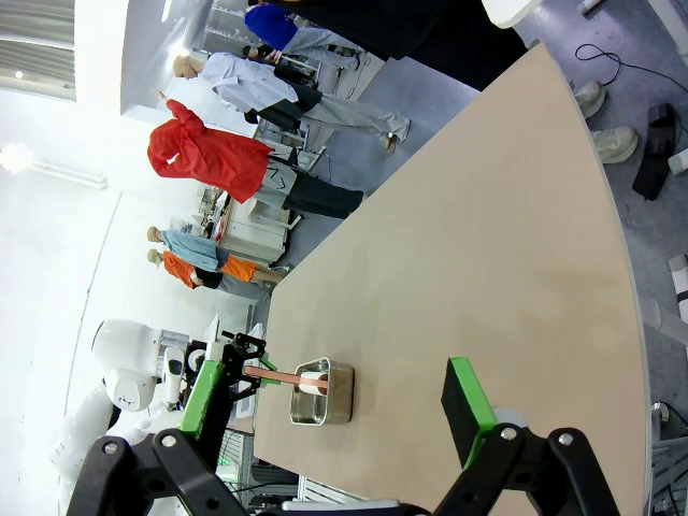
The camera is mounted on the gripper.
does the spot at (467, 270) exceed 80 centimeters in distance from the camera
No.
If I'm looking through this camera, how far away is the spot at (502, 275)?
43.7 centimeters.
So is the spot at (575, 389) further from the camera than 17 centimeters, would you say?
Yes.
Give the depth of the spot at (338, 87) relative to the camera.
425.3 centimeters.
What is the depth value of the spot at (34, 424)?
309.8 centimeters.
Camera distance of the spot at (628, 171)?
105.1 centimeters.
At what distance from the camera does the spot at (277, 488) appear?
194.9 centimeters.
